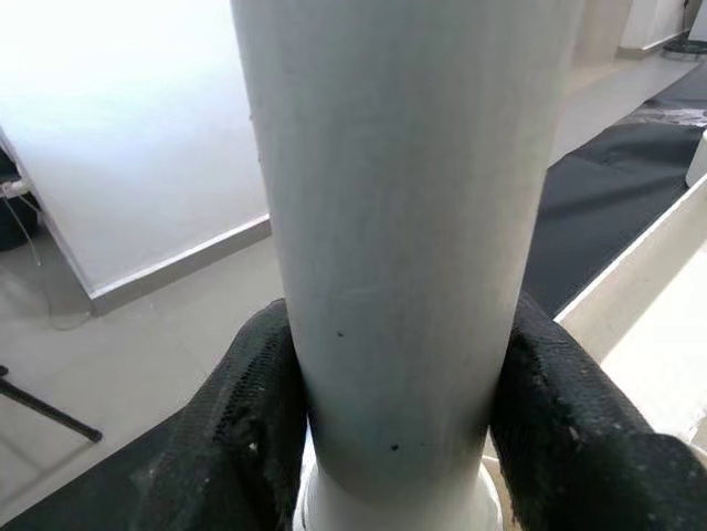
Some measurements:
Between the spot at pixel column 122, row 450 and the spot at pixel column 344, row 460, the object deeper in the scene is the spot at pixel column 122, row 450.
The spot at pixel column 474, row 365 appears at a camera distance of 63 mm.
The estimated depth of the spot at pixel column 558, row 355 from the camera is 67 mm.
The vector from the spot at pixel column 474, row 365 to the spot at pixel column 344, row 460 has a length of 29 mm.
